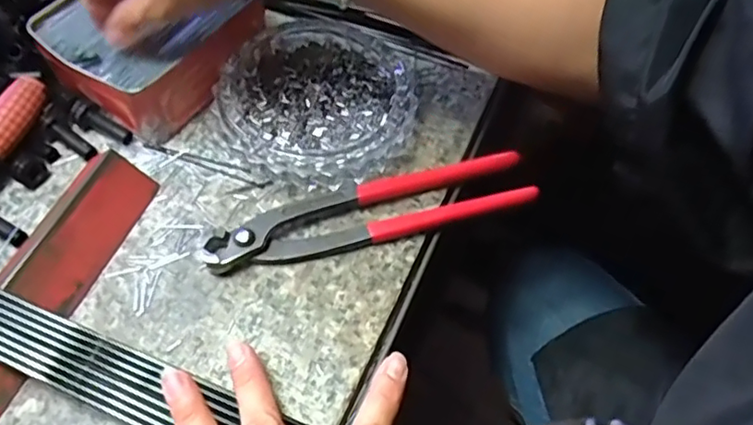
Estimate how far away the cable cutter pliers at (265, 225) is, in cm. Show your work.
Edges: (197, 255), (514, 166)
Actual size parallel to the image plane ≈ 19.4 cm
Apparent size = √((514 - 197)² + (255 - 166)²) = 329 px
Focal length ≈ 600 px
Depth = focal length × actual size / apparent size = 600 × 19.4 / 329 = 35.4 cm
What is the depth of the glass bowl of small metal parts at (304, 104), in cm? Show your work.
Edges: (215, 102), (418, 102)
Actual size parallel to the image plane ≈ 13.2 cm
Apparent size = 418 - 215 = 203 px
Depth = focal length × actual size / apparent size = 600 × 13.2 / 203 = 39.0 cm
